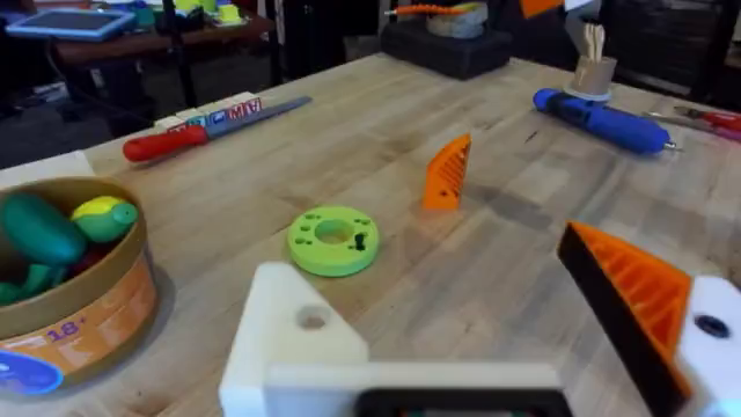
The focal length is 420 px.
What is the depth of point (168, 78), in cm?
312.5
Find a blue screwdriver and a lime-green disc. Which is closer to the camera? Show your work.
Blue screwdriver: pixel (626, 129), depth ≈ 59.4 cm
Lime-green disc: pixel (332, 232), depth ≈ 43.1 cm
Comparison: 43.1 < 59.4
Answer: lime-green disc
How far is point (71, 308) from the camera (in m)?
0.252
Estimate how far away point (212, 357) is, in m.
0.320
